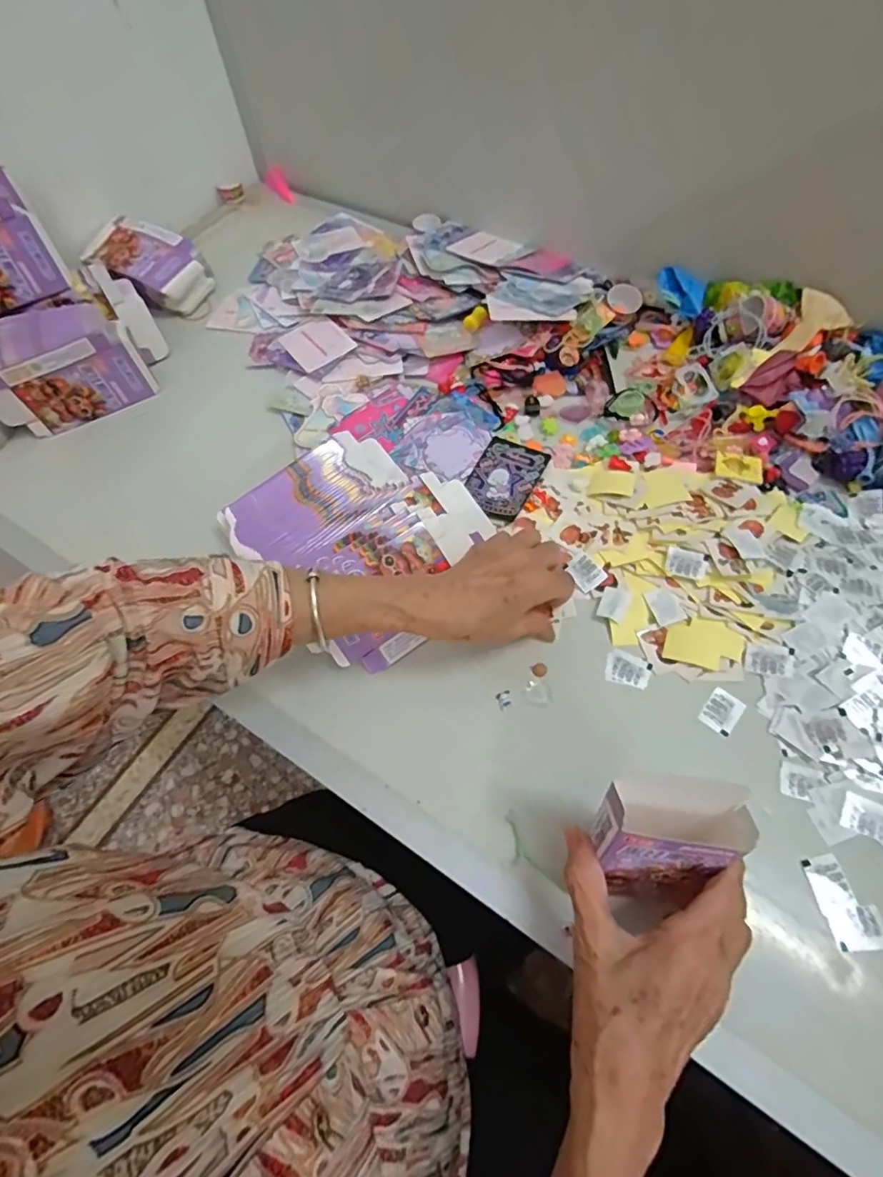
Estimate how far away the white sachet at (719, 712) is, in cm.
40.1
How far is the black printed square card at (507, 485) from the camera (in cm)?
50.4
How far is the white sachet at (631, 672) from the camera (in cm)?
42.1
